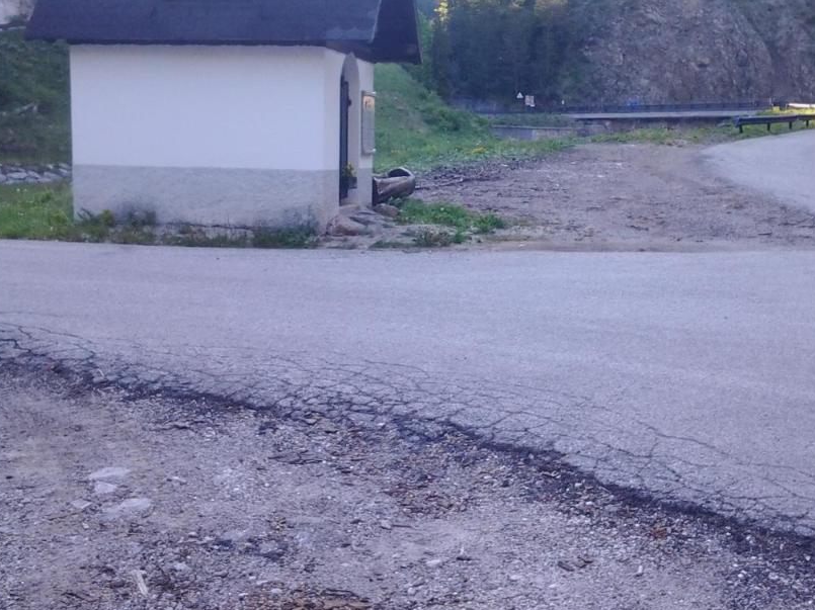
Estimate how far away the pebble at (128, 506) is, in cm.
541.8
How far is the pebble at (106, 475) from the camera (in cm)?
591.4
